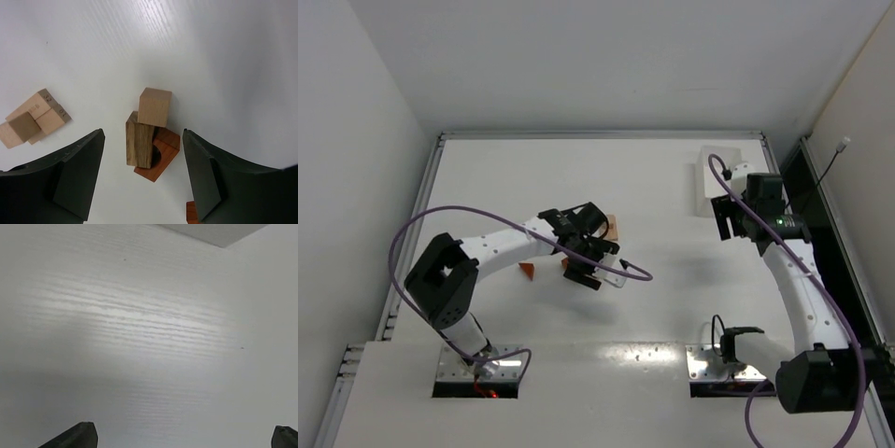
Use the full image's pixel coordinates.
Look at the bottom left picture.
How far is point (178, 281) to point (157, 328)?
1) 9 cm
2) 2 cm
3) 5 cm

3

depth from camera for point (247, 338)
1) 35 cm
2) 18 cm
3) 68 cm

1

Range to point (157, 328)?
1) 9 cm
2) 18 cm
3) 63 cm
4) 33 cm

4

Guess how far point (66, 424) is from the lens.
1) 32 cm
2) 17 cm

1

